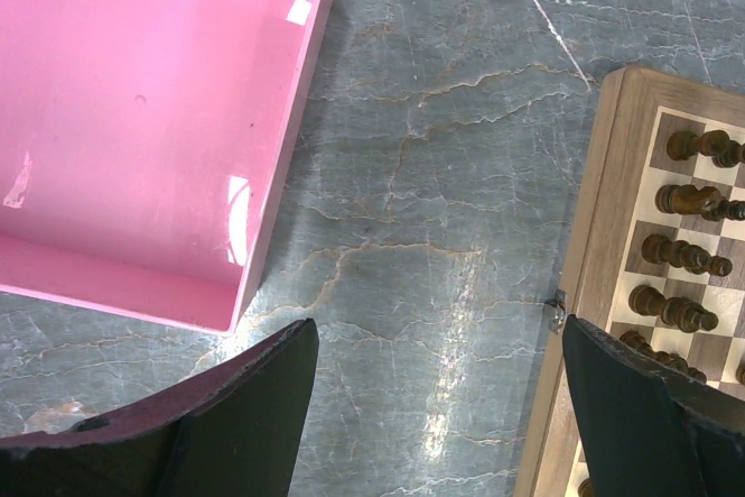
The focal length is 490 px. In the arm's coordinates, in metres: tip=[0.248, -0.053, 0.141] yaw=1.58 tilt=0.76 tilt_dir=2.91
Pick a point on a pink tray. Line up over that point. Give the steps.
Pink tray: at (136, 93)
Spot straight below the gripper: (390, 267)
Error right in the picture: about -0.121 m
Error up in the picture: about 0.089 m
Picture right, in the arm's axes = (cos(yaw), sin(yaw)) = (cos(1.58), sin(1.58)) = (-0.009, 1.000)
Picture up, in the arm's axes = (-sin(yaw), cos(yaw)) = (-1.000, -0.009)
Move = error right * picture right + error up * picture up = -0.121 * (-0.009, 1.000) + 0.089 * (-1.000, -0.009) = (-0.088, -0.122) m
Goal = tip + move = (0.248, -0.053) + (-0.088, -0.122) = (0.160, -0.175) m
Distance to move = sqrt((-0.088)^2 + (-0.122)^2) = 0.150 m
Already lined up (within 0.02 m)? 0.150 >= 0.02, so no
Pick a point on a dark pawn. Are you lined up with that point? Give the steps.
Dark pawn: at (680, 199)
Spot straight below the gripper: (390, 267)
Error right in the picture: about 0.156 m
Error up in the picture: about 0.041 m
Picture right, in the arm's axes = (cos(yaw), sin(yaw)) = (cos(1.58), sin(1.58)) = (-0.009, 1.000)
Picture up, in the arm's axes = (-sin(yaw), cos(yaw)) = (-1.000, -0.009)
Move = error right * picture right + error up * picture up = 0.156 * (-0.009, 1.000) + 0.041 * (-1.000, -0.009) = (-0.042, 0.156) m
Goal = tip + move = (0.248, -0.053) + (-0.042, 0.156) = (0.206, 0.103) m
Distance to move = sqrt((-0.042)^2 + 0.156^2) = 0.162 m
Lined up (within 0.02 m)? 0.162 >= 0.02, so no
